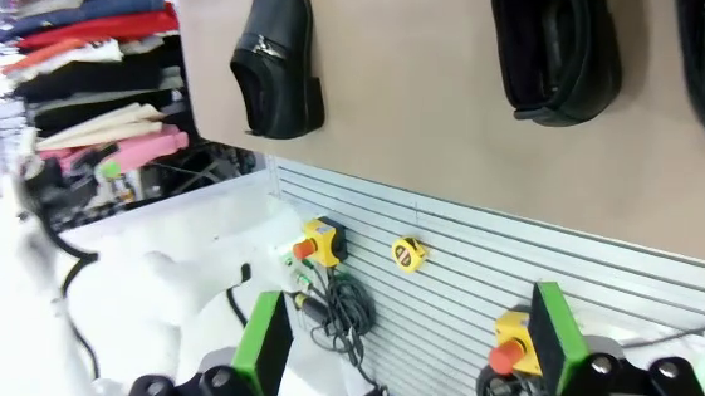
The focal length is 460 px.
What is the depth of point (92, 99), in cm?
154.2
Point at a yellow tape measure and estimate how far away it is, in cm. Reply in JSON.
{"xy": [409, 252], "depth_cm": 75.7}
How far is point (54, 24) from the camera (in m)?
1.34
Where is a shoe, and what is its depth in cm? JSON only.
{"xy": [269, 63], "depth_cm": 55.3}
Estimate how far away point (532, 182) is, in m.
0.41
